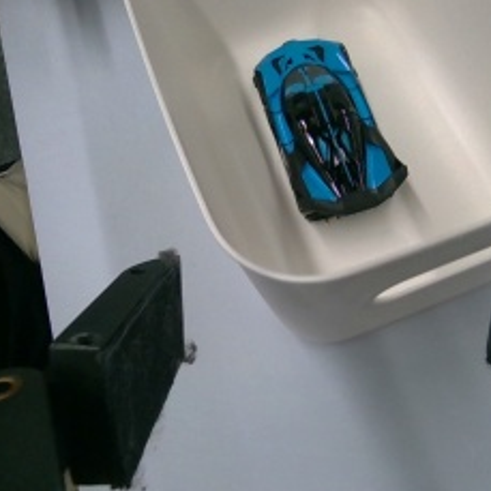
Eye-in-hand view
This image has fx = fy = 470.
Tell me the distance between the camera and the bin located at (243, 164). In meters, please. Around 0.333 metres.
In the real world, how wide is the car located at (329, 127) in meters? Around 0.063 metres.
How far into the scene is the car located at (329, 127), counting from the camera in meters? Around 0.292 metres.
